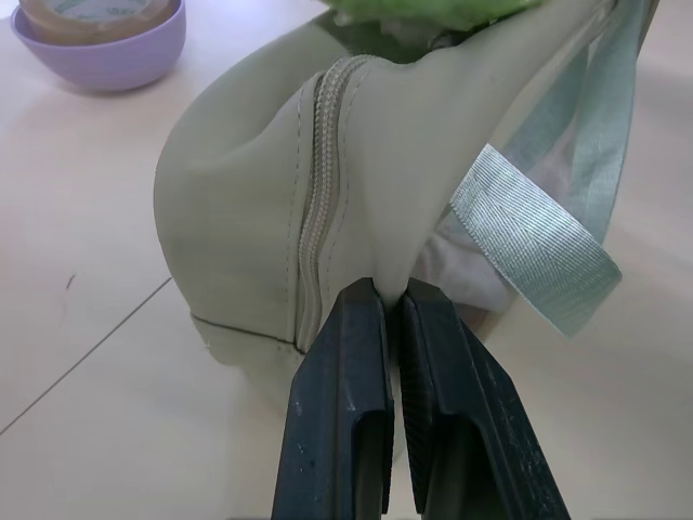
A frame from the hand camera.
**Question:** Which one is more in the foreground, pixel (517, 233) or the purple bowl at (108, 67)?
**Answer:** Pixel (517, 233).

**Question:** Please report the distance between the lens and pixel (458, 56).
**Answer:** Close to 9.4 centimetres.

**Question:** Which lies at a shorter distance from the camera: the zipper at (316, 205) or pixel (298, 402)?
**Answer:** Pixel (298, 402), I think.

**Question:** Give an estimate of the distance between the zipper at (316, 205) and the purple bowl at (108, 67).
**Answer:** Estimated: 31.5 centimetres.

**Question:** Estimate the camera's range to pixel (378, 237).
**Answer:** Approximately 9.2 centimetres.

